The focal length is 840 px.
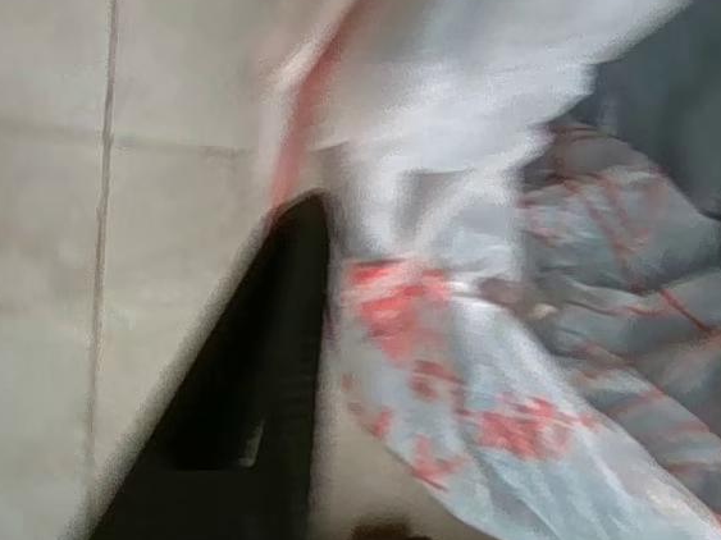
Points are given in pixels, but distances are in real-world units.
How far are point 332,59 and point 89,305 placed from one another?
1.150 ft

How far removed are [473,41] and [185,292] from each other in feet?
1.195

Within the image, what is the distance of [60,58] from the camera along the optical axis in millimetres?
442

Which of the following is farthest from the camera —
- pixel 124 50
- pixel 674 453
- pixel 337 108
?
pixel 124 50

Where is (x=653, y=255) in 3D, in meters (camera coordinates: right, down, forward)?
(0.127, -0.006, 0.345)

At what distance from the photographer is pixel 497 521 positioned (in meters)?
0.252

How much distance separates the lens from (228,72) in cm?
45.7

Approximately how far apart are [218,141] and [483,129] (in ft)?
1.017

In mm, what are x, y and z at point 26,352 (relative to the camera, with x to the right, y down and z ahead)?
(-192, 47, 509)

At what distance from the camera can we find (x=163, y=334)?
51.7cm

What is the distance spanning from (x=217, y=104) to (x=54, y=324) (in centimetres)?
16.1

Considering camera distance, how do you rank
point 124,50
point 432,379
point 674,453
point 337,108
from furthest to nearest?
1. point 124,50
2. point 674,453
3. point 432,379
4. point 337,108

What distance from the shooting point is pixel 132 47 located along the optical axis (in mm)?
444

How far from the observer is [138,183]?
475 millimetres

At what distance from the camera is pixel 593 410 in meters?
0.262

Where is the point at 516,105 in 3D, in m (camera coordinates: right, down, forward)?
(0.035, -0.037, 0.180)

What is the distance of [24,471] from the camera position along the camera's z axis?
54.4cm

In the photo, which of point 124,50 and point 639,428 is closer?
point 639,428

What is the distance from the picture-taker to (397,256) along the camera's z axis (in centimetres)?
19.9

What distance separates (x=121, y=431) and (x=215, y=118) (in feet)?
0.695

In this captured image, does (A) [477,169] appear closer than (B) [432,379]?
Yes
